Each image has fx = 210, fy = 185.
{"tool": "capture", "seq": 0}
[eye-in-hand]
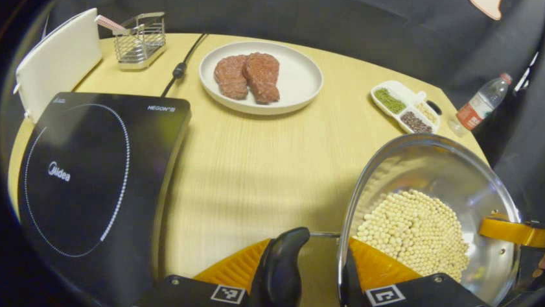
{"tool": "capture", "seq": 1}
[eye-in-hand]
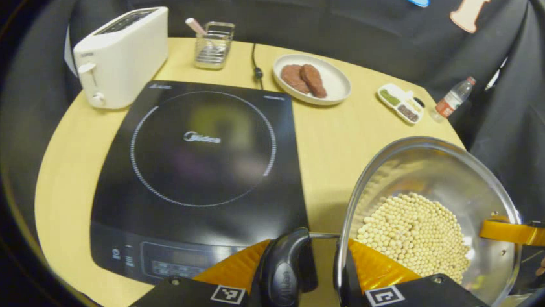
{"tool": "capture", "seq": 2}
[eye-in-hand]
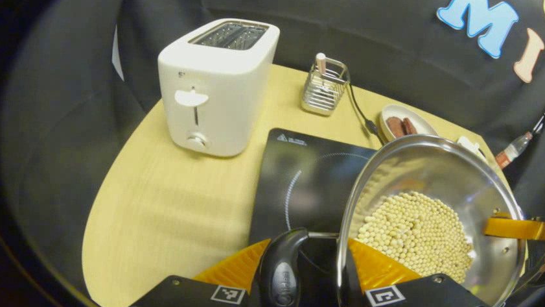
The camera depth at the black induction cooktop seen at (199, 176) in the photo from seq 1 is 26 cm.
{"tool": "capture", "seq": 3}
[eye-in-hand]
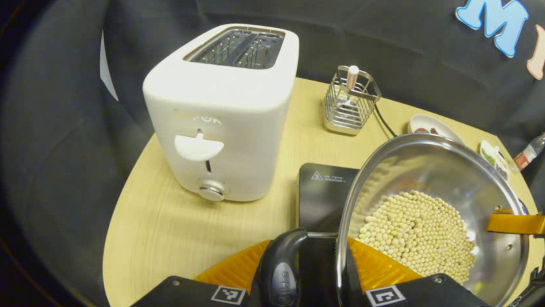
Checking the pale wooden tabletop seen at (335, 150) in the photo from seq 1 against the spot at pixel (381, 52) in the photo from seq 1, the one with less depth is the pale wooden tabletop seen at (335, 150) in the photo from seq 1.
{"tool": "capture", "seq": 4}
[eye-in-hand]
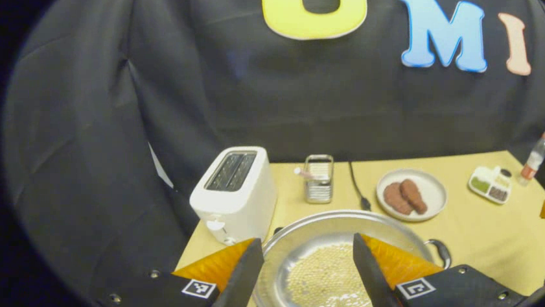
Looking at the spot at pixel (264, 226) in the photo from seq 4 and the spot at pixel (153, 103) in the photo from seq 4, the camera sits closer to the spot at pixel (264, 226) in the photo from seq 4.
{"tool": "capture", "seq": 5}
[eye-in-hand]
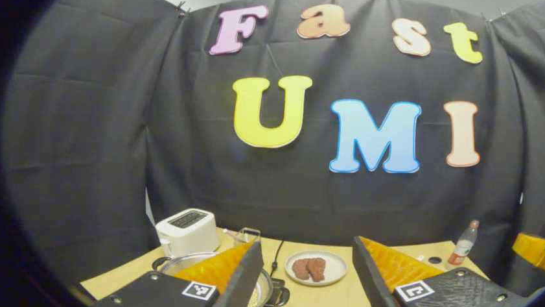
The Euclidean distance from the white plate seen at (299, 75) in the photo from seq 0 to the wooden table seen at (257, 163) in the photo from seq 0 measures 22 cm.
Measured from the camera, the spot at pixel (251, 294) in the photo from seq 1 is 7 cm away.
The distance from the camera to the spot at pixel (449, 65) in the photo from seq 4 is 44 cm.
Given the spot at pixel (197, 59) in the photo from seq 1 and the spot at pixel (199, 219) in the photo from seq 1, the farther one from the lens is the spot at pixel (197, 59) in the photo from seq 1.
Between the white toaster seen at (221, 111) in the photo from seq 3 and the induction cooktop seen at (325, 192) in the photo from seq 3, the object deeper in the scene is the induction cooktop.
